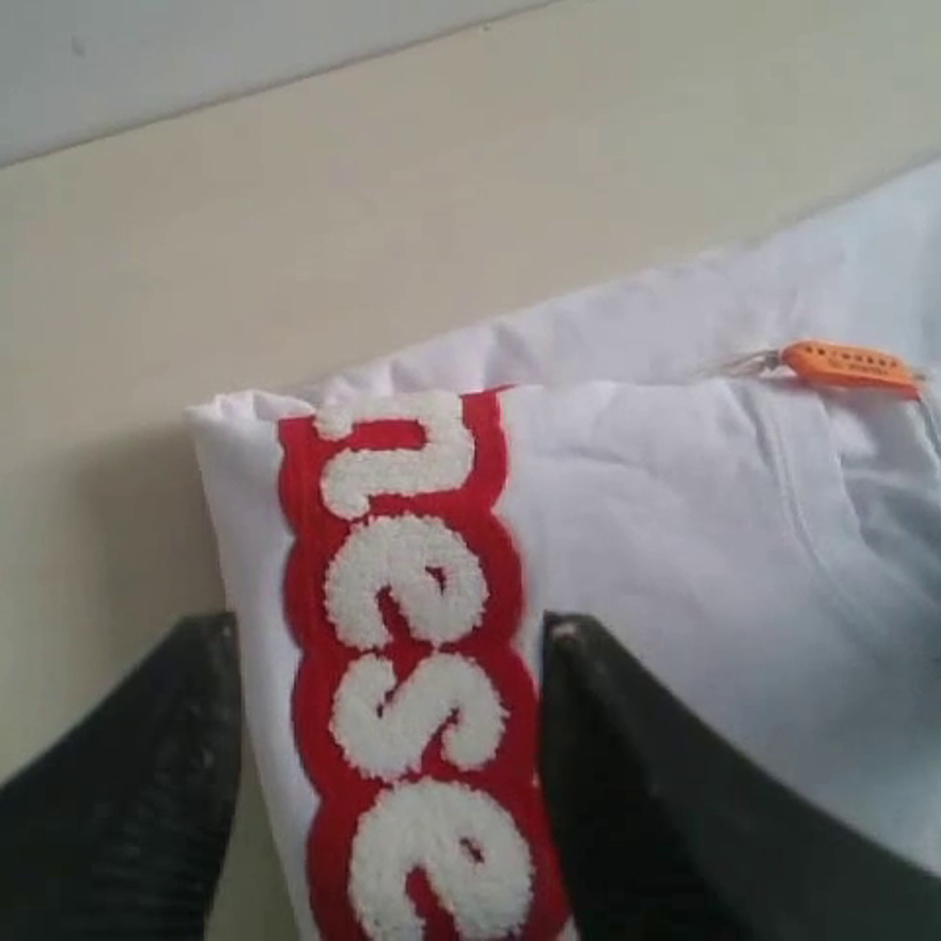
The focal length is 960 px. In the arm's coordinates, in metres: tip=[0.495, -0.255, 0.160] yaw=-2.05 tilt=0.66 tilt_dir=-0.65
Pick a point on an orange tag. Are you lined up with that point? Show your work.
Orange tag: at (845, 365)
Spot straight below the gripper: (314, 700)
Gap right in the picture ≈ 0.170 m
Gap up in the picture ≈ 0.107 m
Picture right, in the arm's axes = (cos(yaw), sin(yaw)) = (cos(-2.05), sin(-2.05)) = (-0.461, -0.887)
Picture up, in the arm's axes = (-sin(yaw), cos(yaw)) = (0.887, -0.461)
Move = gap right × picture right + gap up × picture up = 0.170 × (-0.461, -0.887) + 0.107 × (0.887, -0.461) = (0.017, -0.200) m
Target = tip + move = (0.495, -0.255) + (0.017, -0.200) = (0.512, -0.455) m
Length of the move = √(0.017² + (-0.200)²) = 0.201 m
Lined up (within 0.02 m)? 0.201 ≥ 0.02, so no
